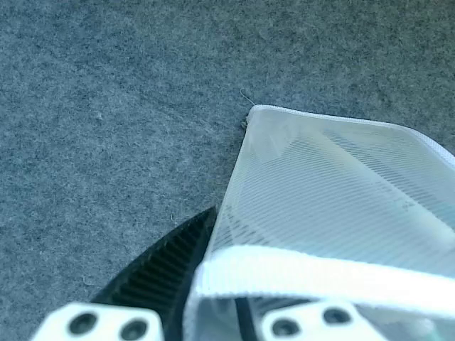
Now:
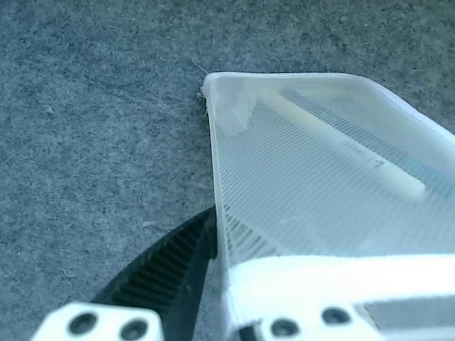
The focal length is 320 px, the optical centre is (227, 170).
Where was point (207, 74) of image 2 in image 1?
[254, 105]
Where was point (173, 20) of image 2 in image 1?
[232, 51]
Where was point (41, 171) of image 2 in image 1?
[79, 174]
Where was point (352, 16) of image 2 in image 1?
[399, 76]
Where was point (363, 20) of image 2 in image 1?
[409, 82]
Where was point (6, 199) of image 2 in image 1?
[38, 196]
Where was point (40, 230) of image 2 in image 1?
[66, 232]
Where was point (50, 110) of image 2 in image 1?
[99, 116]
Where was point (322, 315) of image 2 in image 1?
on the gripper
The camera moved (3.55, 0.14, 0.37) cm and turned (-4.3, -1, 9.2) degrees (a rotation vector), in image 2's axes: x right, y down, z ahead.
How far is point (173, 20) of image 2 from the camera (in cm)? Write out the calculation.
Match in image 1: (232, 51)
Lens distortion: small
Corrected for the turn = (232, 51) rotated by (4.3, 1, -9.2) degrees = (216, 23)
Shift in x = 216 - 173 = 43 px
Pixels from centre = 216 - 227 = -11 px
Depth = (focal length · move right - pixels from centre · move ahead) / shift = (320 · 3.55 - (-11) · 0.37) / 43 = (1136 - (-4.07)) / 43 = 1140.07 / 43 = 26.5 cm
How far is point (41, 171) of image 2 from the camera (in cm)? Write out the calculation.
Match in image 1: (79, 174)
Lens distortion: small
Corrected for the turn = (79, 174) rotated by (4.3, 1, -9.2) degrees = (86, 173)
Shift in x = 86 - 41 = 45 px
Pixels from centre = 86 - 227 = -141 px
Depth = (focal length · move right - pixels from centre · move ahead) / shift = (320 · 3.55 - (-141) · 0.37) / 45 = (1136 - (-52.17)) / 45 = 1188.17 / 45 = 26.4 cm
